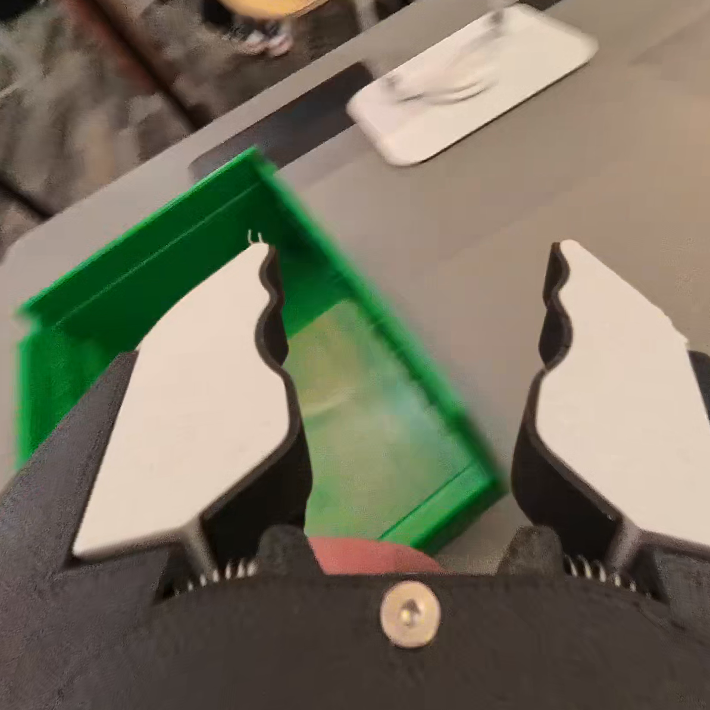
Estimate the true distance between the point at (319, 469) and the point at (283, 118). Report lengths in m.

0.433 metres

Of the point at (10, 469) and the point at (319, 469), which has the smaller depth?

The point at (319, 469)

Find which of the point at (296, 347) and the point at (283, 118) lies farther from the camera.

The point at (283, 118)

